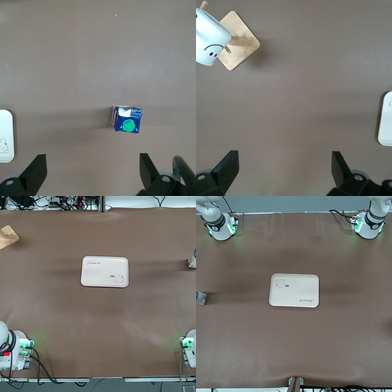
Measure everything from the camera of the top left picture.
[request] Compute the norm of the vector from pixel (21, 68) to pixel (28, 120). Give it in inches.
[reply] They're about 8.4 in apart.
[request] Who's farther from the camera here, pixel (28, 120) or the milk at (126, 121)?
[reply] Looks like pixel (28, 120).
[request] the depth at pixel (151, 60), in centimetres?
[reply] The depth is 60.4 cm.
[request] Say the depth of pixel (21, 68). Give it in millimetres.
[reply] 645 mm.
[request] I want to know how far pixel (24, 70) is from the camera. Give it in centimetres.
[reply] The camera is 64.5 cm from pixel (24, 70).
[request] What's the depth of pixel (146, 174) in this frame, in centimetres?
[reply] 12.2 cm or so.
